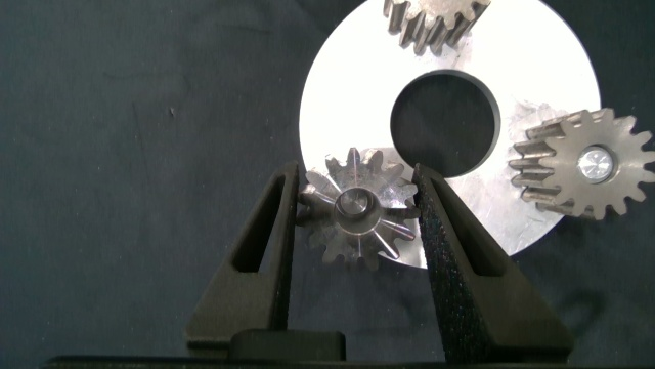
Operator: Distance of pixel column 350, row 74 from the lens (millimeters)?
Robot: 158
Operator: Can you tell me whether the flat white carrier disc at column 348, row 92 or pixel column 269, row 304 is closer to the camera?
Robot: pixel column 269, row 304
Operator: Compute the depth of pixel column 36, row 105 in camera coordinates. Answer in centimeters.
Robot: 18.2
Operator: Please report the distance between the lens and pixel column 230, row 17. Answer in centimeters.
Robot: 17.0
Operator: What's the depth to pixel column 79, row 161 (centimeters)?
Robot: 18.1
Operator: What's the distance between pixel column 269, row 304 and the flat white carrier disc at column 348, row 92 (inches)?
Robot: 4.5
